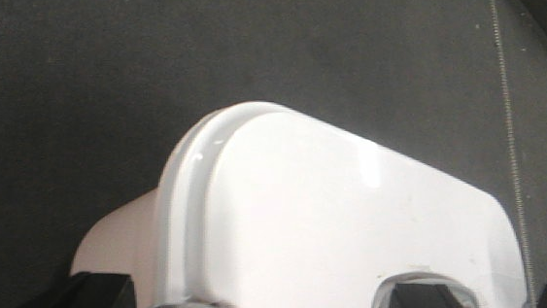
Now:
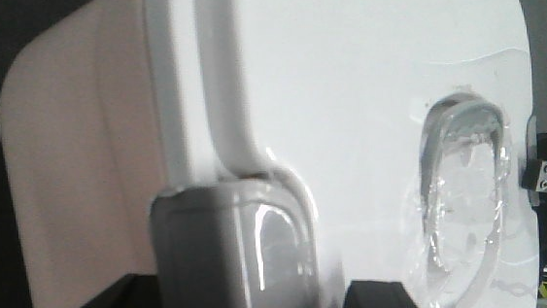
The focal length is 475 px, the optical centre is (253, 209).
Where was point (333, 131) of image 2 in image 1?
[283, 283]
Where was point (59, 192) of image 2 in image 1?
hidden
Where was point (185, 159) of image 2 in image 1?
[167, 285]
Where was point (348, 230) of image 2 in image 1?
out of view
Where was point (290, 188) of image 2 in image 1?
out of view
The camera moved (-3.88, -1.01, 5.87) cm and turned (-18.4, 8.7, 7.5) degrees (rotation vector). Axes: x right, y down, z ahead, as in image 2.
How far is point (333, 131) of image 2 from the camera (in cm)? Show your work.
Same point in image 1: (283, 283)
Lens distortion: small
Without the rotation = (283, 283) rotated by (18.4, -8.7, -7.5) degrees = (210, 129)
Shift in x = 210 - 333 = -123 px
Pixels from centre = 210 - 253 = -43 px
Depth = (focal length × move right - pixels from centre × move ahead) / shift = (475 × (-3.88) - (-43) × 5.87) / (-123) = (-1843 - (-252.41)) / (-123) = -1590.59 / (-123) = 12.9 cm
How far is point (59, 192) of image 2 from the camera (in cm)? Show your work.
Same point in image 1: hidden, so can't triangulate
Depth by eye ≈ 14.2 cm
